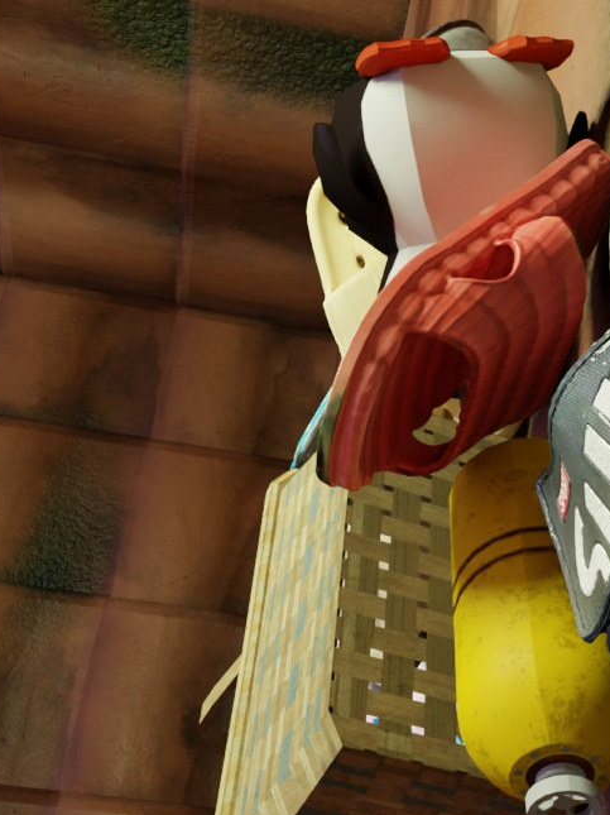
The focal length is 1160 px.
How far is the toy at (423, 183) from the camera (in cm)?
65.2
